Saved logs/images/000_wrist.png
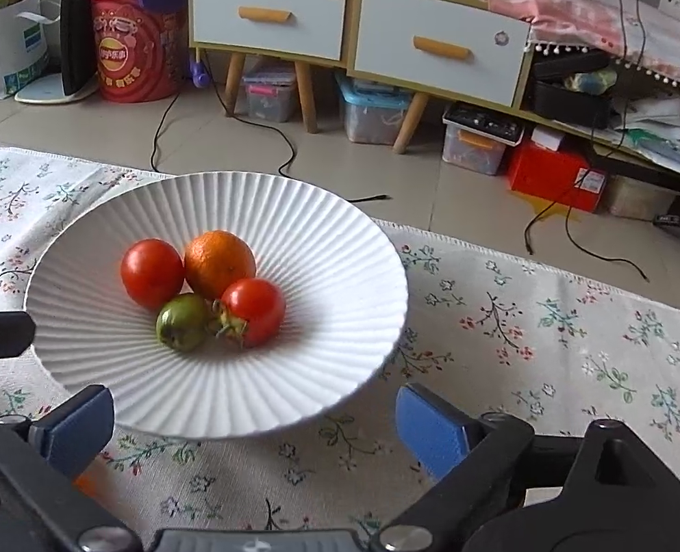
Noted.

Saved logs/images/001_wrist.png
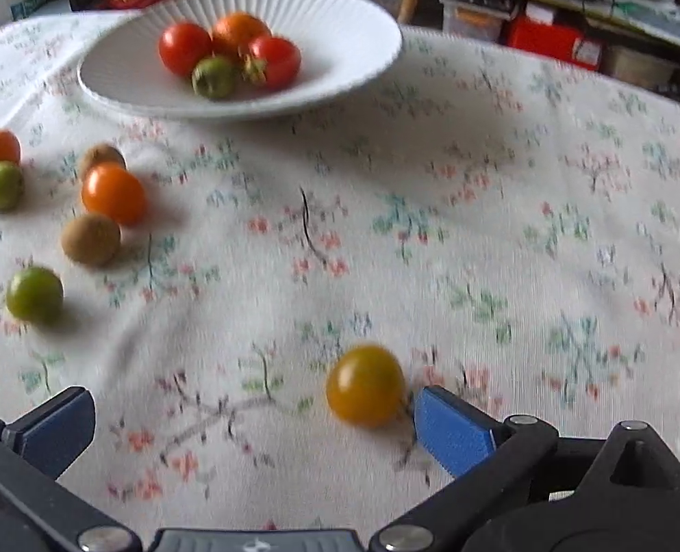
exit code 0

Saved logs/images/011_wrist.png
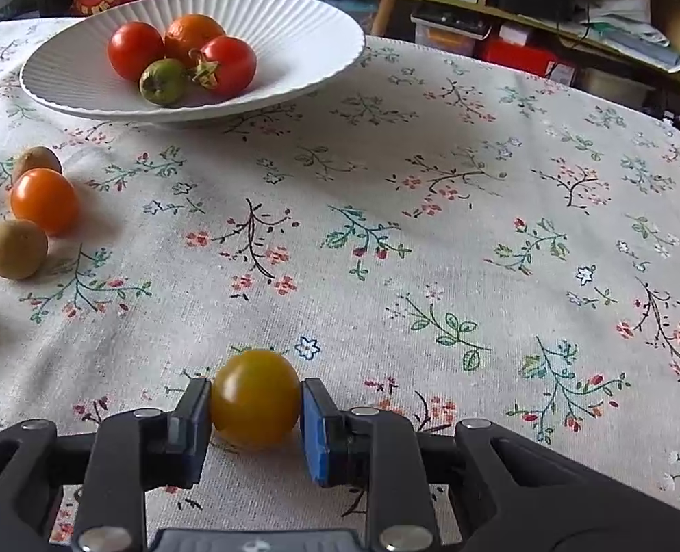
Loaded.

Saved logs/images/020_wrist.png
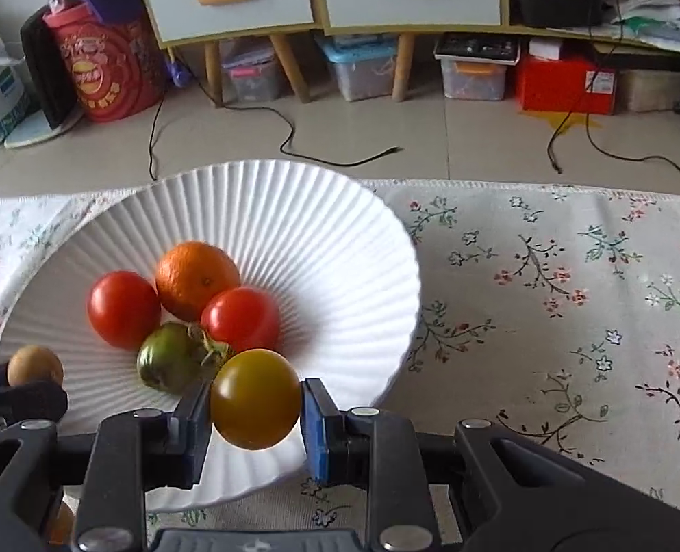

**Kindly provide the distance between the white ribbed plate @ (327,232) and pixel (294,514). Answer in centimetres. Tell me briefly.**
Looks like 13.9 centimeters.

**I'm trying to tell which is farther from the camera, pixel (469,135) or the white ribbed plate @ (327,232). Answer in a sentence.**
Pixel (469,135) is deeper.

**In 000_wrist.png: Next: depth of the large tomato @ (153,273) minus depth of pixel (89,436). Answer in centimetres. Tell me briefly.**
By about 16.3 centimeters.

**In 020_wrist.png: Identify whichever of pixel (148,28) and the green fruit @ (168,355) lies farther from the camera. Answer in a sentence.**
Pixel (148,28) is the more distant one.

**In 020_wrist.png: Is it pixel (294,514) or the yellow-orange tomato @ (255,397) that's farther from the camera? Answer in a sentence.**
The farther one is pixel (294,514).

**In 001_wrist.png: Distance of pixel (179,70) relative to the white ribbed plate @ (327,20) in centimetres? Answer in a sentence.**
My estimate is 11.8 centimeters.

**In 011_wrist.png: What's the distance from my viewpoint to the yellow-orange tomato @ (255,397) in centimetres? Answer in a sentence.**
It's roughly 12.8 centimeters from the lens.

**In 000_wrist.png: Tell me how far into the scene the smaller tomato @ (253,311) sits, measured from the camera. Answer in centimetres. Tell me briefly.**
Approximately 26.4 centimeters.

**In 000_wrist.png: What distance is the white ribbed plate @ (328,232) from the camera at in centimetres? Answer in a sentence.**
It's about 32.3 centimeters away.

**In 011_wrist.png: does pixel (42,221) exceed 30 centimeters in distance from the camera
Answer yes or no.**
No

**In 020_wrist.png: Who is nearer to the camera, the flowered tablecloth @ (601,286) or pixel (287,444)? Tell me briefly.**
Should be pixel (287,444).

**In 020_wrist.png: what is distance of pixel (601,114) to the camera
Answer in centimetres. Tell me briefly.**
101.6 centimeters, roughly.

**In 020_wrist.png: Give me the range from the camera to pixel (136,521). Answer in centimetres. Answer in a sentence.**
I'd estimate 5.8 centimeters.

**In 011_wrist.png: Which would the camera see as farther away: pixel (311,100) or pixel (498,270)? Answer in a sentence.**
That's pixel (311,100).

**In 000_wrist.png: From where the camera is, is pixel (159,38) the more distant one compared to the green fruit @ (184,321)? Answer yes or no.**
Yes

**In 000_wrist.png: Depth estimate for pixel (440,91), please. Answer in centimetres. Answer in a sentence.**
I'd estimate 106.1 centimeters.

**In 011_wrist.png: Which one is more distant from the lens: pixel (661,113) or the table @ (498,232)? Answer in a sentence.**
Pixel (661,113), it's more distant.

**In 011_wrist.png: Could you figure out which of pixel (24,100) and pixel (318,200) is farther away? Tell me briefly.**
pixel (24,100)

